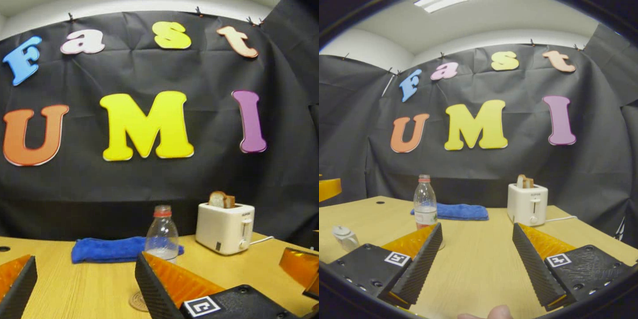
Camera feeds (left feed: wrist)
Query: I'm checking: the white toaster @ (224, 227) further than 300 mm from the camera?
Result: yes
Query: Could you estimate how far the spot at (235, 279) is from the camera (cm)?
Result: The depth is 37.5 cm.
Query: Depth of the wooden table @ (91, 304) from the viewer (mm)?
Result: I'd say 273 mm.
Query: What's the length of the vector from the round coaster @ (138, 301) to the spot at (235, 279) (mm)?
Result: Roughly 235 mm in a straight line.
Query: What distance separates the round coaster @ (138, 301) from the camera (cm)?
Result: Roughly 30.5 cm.
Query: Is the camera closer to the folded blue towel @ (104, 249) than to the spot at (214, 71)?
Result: yes
